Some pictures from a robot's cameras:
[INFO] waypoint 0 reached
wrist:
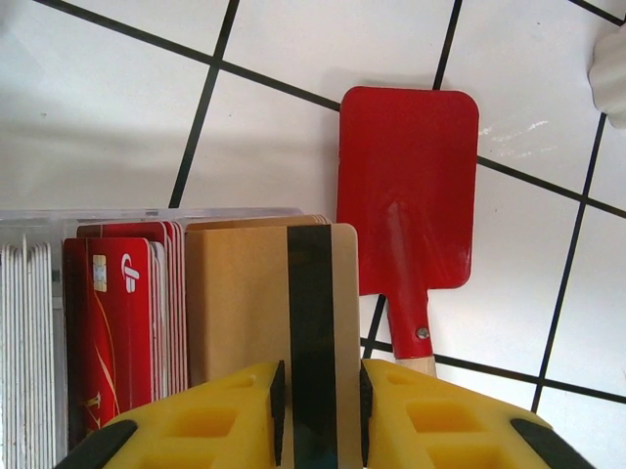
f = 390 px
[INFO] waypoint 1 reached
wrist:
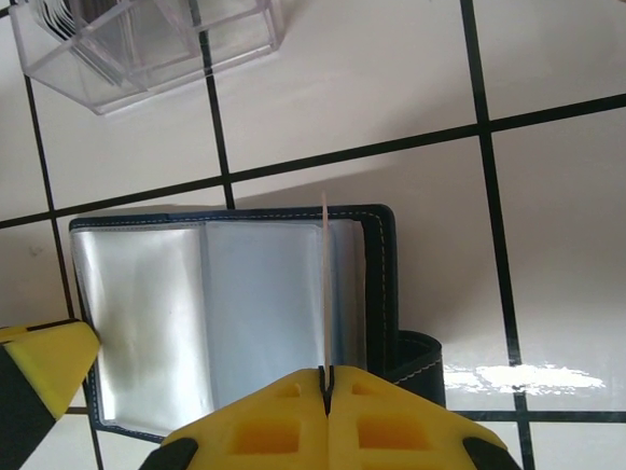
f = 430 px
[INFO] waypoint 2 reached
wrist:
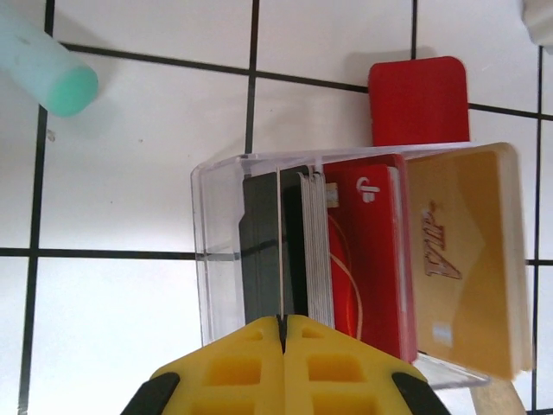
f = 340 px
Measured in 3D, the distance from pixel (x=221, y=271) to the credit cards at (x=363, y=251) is 7.6cm.
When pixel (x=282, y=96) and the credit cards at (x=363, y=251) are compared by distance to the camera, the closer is the credit cards at (x=363, y=251).
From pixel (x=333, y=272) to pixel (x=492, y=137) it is 15.8cm.
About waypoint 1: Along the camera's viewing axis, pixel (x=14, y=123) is 21.2cm out.
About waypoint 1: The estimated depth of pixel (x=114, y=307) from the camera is 18.8cm.
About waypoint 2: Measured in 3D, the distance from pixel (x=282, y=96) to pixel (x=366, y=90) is 5.3cm.
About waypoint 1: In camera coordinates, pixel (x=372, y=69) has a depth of 15.1cm.
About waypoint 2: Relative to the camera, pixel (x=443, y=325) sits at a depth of 14.4cm.
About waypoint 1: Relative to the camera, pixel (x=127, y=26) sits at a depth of 12.7cm.
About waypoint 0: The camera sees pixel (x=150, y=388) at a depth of 9.9cm.
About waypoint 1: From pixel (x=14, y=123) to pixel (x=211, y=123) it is 11.4cm.
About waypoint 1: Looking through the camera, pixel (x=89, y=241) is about 18.7cm away.
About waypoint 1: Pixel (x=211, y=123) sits 17.5cm from the camera.
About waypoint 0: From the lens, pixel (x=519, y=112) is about 19.6cm away.
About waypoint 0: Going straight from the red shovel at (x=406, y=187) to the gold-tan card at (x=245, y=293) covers 10.3cm.
